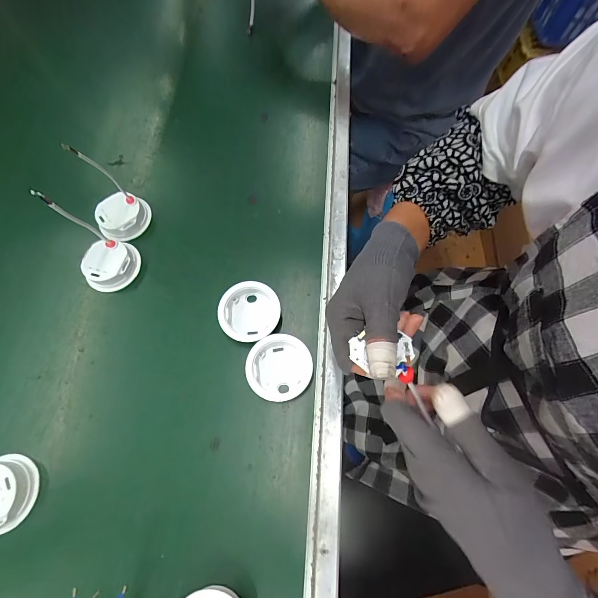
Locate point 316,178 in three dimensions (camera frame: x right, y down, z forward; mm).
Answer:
(27, -179, 462)

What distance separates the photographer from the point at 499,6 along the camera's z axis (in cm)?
44.8

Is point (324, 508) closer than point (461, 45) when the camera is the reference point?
Yes

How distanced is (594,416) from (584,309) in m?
0.08

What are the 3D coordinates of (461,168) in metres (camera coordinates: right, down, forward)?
(0.162, -0.131, 0.311)

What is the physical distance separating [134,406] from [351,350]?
0.28m

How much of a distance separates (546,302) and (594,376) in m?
0.06

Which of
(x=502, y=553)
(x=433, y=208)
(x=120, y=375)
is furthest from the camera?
(x=120, y=375)

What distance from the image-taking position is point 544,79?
0.848ft

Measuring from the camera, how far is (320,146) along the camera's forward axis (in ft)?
1.61

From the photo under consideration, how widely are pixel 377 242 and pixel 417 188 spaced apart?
0.269ft

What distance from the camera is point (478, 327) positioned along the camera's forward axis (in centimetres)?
37.7

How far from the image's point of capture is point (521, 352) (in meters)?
0.28

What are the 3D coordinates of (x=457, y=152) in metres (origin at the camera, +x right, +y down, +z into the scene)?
(0.165, -0.152, 0.323)

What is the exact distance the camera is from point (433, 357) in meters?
0.42

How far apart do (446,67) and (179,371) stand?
2.121ft

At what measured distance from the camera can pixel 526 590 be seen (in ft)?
0.59

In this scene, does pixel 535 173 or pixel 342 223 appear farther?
pixel 342 223

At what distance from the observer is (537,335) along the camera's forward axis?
24.7cm

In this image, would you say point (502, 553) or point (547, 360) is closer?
point (502, 553)

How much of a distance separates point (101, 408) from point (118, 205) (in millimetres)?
263

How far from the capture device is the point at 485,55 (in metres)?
0.52

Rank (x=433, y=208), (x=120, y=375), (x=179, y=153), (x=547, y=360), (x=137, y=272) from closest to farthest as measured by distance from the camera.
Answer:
(x=547, y=360), (x=433, y=208), (x=120, y=375), (x=137, y=272), (x=179, y=153)
